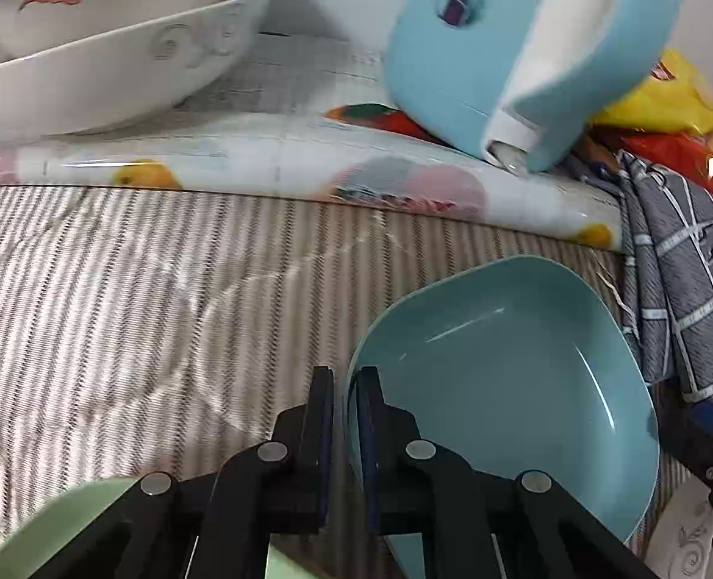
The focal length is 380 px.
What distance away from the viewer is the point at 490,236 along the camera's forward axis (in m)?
0.195

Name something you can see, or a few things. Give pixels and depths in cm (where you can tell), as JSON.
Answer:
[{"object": "light blue squarish plate", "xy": [519, 372], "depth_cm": 15.4}, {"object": "light blue kettle", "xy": [532, 12], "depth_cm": 12.5}, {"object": "pale green plate", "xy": [13, 573]}, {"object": "fruit-print cover", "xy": [251, 158], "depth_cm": 15.4}]

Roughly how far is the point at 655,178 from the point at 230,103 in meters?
0.262

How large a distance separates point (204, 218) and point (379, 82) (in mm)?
167

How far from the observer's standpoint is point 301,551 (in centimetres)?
11.0

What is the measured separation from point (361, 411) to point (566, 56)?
15.9 centimetres

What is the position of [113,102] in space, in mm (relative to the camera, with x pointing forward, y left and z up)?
(126, 108, 84)

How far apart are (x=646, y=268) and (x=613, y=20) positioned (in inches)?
5.66

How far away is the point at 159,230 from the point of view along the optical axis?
0.154 meters

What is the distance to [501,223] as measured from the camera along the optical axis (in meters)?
0.186

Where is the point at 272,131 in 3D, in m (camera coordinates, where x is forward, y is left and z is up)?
(0.165, 0.039, 0.076)

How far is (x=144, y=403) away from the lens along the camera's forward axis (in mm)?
121

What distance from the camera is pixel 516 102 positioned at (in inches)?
6.12

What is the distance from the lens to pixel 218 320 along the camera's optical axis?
143mm

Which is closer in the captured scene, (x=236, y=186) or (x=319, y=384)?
(x=319, y=384)

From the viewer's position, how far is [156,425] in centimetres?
11.9

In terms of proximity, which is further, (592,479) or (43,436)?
(592,479)

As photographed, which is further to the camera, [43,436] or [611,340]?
[611,340]
